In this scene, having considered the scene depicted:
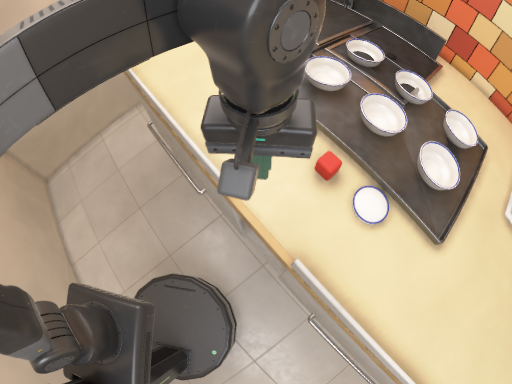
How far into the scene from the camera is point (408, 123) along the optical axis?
665 mm

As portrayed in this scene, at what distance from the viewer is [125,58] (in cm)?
13.3

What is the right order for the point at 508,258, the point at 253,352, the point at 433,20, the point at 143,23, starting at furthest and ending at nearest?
the point at 253,352, the point at 433,20, the point at 508,258, the point at 143,23

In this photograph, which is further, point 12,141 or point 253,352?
point 253,352

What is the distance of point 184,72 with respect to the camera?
0.79 meters

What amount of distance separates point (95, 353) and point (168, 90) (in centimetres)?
78.9

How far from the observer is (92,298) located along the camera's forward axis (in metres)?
0.49

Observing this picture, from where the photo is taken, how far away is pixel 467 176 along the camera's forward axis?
586mm

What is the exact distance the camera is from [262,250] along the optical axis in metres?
1.16

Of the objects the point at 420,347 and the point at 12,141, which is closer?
the point at 12,141

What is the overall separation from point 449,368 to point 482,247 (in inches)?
14.19

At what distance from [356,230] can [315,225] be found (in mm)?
102

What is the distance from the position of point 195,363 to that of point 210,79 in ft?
3.97

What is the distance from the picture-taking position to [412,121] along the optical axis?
0.67 m

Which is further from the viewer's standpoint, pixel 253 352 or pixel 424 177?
pixel 253 352

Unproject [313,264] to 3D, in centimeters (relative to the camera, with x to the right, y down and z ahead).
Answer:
(12.8, 16.1, 52.3)

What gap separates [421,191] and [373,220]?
18.8 cm

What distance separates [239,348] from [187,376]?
0.36 meters

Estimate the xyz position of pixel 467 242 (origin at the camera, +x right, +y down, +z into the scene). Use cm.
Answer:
(60.4, 14.4, 51.3)

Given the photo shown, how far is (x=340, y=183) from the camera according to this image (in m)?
0.60

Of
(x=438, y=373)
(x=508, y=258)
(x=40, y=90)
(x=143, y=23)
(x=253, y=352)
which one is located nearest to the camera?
(x=40, y=90)

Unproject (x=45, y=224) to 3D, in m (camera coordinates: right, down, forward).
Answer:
(-1.534, 0.237, 1.329)

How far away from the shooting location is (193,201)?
1.54 m
